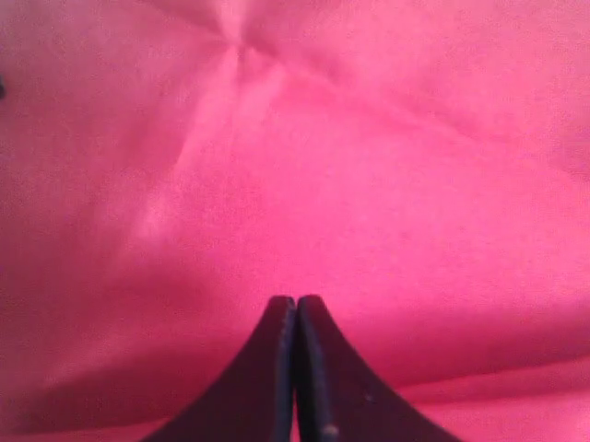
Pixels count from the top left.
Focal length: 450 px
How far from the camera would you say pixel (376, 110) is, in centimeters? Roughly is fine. 16 centimeters
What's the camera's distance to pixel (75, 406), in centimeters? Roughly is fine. 15 centimeters
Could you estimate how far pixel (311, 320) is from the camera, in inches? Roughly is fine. 4 inches
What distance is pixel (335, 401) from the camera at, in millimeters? 71 millimeters
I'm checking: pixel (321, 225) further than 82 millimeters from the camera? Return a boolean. True
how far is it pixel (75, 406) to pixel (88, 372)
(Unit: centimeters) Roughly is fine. 1 centimeter
